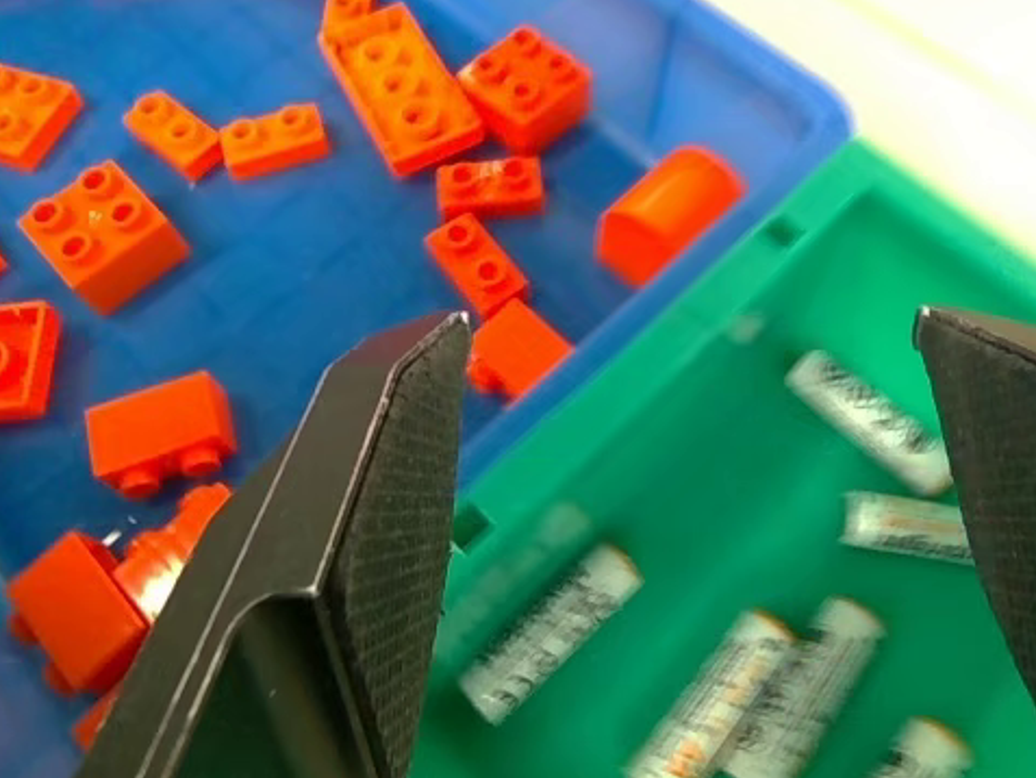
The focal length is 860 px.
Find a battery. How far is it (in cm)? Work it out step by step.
Position in the image: (535, 648)
Opposite edges: (475, 705), (626, 558)
Span in the image = √((626 − 475)² + (705 − 558)²) = 211 px
Physical span ≈ 4.7 cm
Depth = focal length × physical span / span in the image = 860 × 4.7 / 211 = 19.2 cm
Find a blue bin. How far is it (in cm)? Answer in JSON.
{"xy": [307, 259], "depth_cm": 24.8}
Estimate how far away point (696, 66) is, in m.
0.223
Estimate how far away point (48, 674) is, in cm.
18.5
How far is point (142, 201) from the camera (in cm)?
24.6
